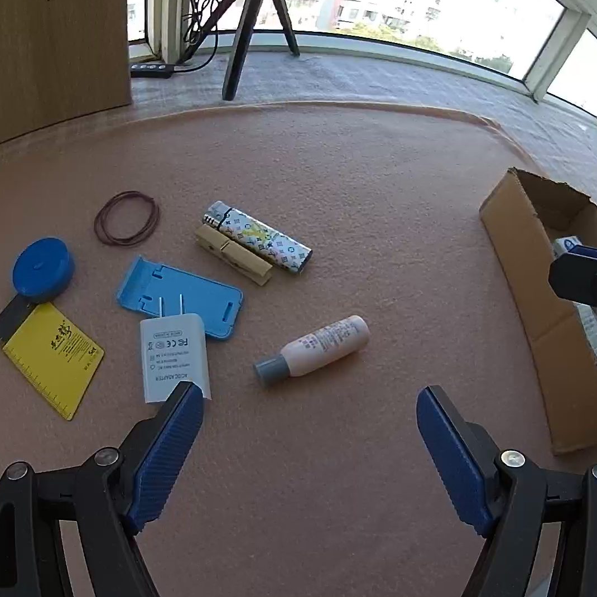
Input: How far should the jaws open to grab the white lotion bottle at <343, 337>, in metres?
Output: Probably around 0.020 meters.
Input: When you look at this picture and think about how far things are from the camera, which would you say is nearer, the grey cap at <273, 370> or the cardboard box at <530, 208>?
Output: It looks like the grey cap is nearer.
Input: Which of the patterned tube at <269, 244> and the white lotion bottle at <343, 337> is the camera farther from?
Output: The more distant is the patterned tube.
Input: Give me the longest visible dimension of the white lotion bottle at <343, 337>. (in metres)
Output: I'd say 0.072 meters.
